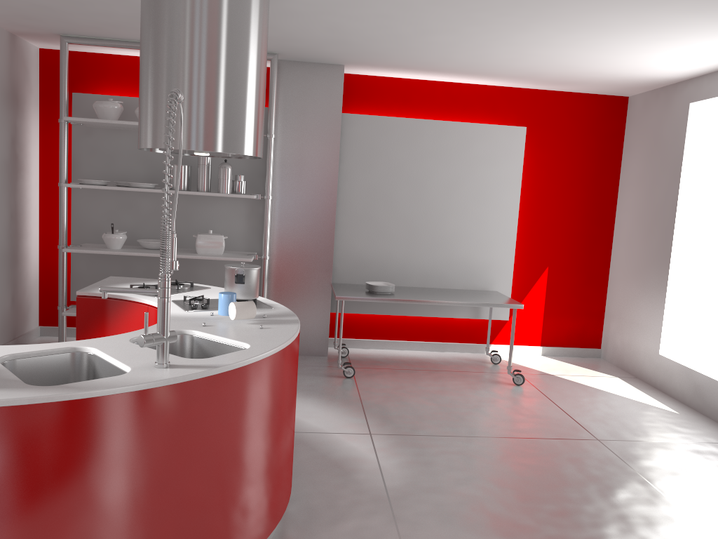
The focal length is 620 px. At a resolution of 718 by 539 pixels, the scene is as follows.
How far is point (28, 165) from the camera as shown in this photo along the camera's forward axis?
5.41 m

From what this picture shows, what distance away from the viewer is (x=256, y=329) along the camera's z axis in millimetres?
2702

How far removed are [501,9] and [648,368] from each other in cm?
349

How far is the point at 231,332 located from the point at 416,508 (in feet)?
4.17

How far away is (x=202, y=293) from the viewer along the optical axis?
3511 millimetres

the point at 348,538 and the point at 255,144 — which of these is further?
the point at 255,144

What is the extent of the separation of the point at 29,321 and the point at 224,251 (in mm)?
1901

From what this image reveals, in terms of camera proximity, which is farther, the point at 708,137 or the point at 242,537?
the point at 708,137

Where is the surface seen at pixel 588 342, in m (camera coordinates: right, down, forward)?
(2.33, 0.74, 6.32)

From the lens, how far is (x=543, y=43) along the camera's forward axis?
14.1 feet

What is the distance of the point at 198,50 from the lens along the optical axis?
9.70 ft

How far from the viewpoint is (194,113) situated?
2.99 meters

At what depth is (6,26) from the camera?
4769 mm

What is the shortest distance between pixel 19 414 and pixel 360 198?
4170 mm

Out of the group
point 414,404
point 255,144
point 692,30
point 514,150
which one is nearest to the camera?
point 255,144

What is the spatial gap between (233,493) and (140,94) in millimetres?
2011

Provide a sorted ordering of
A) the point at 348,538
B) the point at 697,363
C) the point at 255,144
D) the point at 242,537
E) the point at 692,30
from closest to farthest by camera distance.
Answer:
the point at 242,537, the point at 348,538, the point at 255,144, the point at 692,30, the point at 697,363

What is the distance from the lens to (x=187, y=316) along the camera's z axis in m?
2.87

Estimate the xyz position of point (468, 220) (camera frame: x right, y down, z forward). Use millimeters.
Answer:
(1014, -457, 5745)

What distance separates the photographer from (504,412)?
4.49m

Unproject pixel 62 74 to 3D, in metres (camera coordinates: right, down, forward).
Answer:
(-2.36, -1.55, 4.95)

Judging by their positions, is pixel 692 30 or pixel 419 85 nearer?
pixel 692 30

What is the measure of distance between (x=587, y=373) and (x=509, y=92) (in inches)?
108
